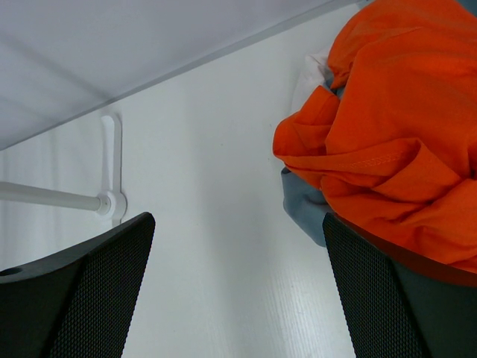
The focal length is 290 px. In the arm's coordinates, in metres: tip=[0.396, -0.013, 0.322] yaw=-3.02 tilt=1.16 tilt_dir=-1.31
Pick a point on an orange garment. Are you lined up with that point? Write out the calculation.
Orange garment: pixel (388, 153)
Spot straight below the gripper: (307, 240)
Error right in the picture ≈ 0.092 m
Error up in the picture ≈ 0.059 m
Picture right, in the arm's axes = (cos(yaw), sin(yaw)) = (cos(-3.02), sin(-3.02)) = (-0.993, -0.121)
Picture up, in the arm's axes = (-sin(yaw), cos(yaw)) = (0.121, -0.993)
Move = error right × picture right + error up × picture up = 0.092 × (-0.993, -0.121) + 0.059 × (0.121, -0.993) = (-0.084, -0.070) m
Target = tip + move = (0.396, -0.013) + (-0.084, -0.070) = (0.312, -0.083) m
Distance to move = √((-0.084)² + (-0.070)²) = 0.109 m
Lined up (within 0.02 m)? 0.109 ≥ 0.02, so no
